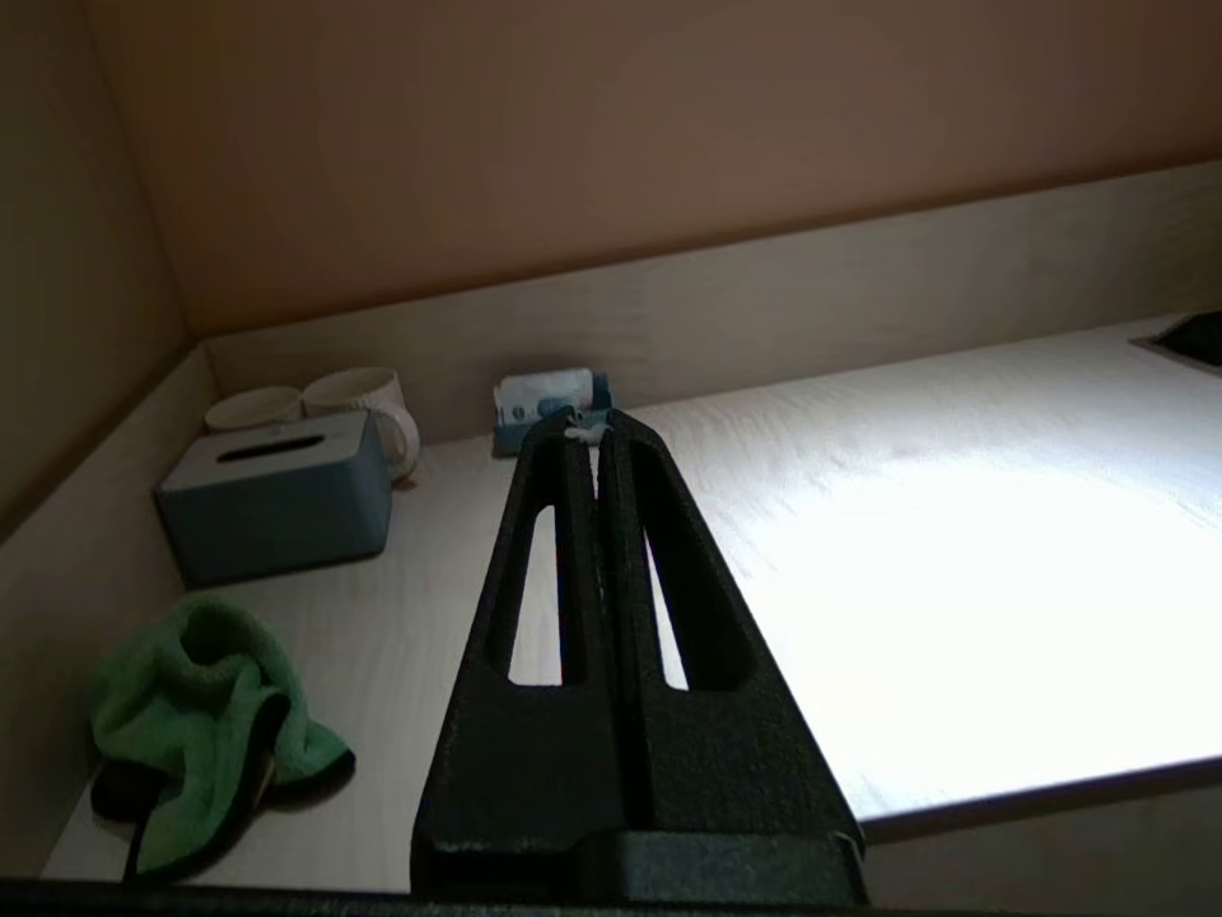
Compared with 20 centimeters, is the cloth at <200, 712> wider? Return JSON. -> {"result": false}
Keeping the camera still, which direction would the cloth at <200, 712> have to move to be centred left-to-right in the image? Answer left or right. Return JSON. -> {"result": "right"}
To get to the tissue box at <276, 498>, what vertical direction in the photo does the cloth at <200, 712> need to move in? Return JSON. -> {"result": "up"}
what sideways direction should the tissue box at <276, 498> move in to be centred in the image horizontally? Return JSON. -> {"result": "right"}
